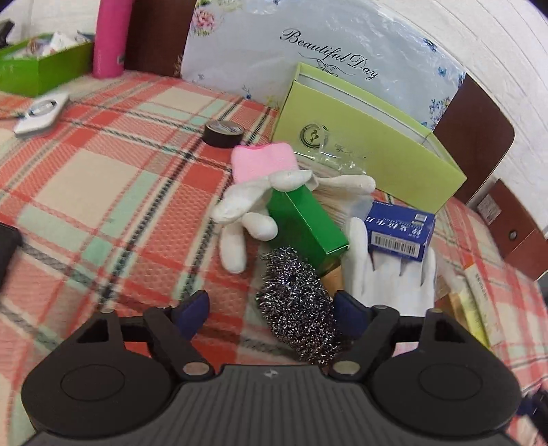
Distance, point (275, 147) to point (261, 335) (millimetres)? I get 180 mm.
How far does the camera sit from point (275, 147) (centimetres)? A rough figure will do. 25 cm.
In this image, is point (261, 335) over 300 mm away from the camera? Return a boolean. false
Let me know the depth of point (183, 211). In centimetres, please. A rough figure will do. Point (183, 211) sits about 20 cm away.
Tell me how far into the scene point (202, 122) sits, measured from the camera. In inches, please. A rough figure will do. It's 12 in away.
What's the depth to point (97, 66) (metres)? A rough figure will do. Depth: 0.31 m.
